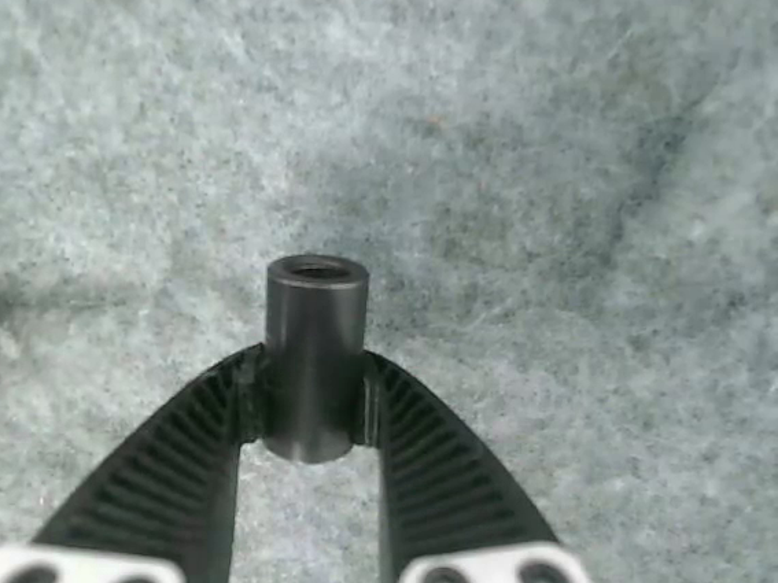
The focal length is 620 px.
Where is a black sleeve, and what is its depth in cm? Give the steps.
Pixel: (314, 316)
Opposite edges: (312, 463), (318, 256)
Apparent size = sqrt((318 - 312)^2 + (463 - 256)^2) = 207 px
Physical size ≈ 3.9 cm
Depth = focal length * physical size / apparent size = 620 * 3.9 / 207 = 11.7 cm
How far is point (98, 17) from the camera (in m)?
0.128
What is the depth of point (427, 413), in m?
0.107
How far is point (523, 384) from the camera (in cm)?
14.2
